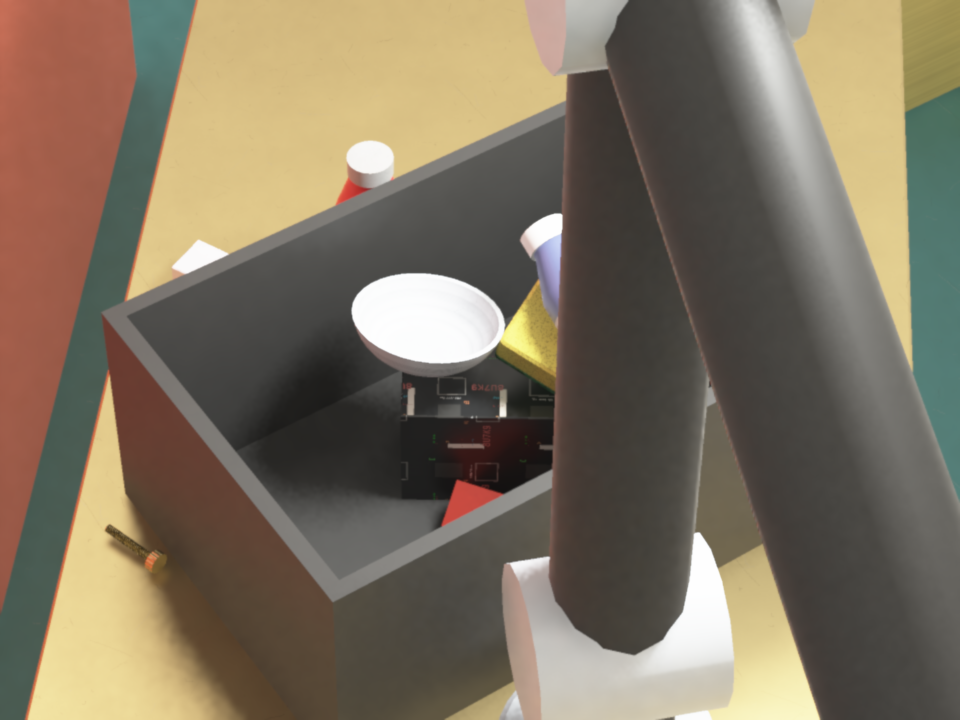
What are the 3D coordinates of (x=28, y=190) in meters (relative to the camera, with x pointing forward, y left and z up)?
(2.730, 0.453, 0.170)

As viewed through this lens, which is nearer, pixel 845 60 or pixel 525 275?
pixel 525 275

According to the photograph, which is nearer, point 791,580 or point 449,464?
point 791,580

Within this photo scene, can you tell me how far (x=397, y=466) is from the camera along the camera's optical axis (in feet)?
5.789

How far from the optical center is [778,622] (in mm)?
1688

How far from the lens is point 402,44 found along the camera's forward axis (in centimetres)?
204.7

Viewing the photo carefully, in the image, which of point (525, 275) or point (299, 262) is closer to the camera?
point (299, 262)

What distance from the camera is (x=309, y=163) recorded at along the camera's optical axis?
6.427ft

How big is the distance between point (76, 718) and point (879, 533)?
75.5 centimetres

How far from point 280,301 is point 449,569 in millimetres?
253

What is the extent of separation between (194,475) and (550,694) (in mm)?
275

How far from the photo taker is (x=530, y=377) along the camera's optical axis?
5.524ft

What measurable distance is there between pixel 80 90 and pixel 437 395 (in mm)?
1359

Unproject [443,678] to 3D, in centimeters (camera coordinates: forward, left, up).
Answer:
(160.3, 2.2, -18.8)

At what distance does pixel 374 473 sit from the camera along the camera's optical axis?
1.760 metres

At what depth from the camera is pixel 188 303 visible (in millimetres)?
1649

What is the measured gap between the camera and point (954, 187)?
3.173 meters
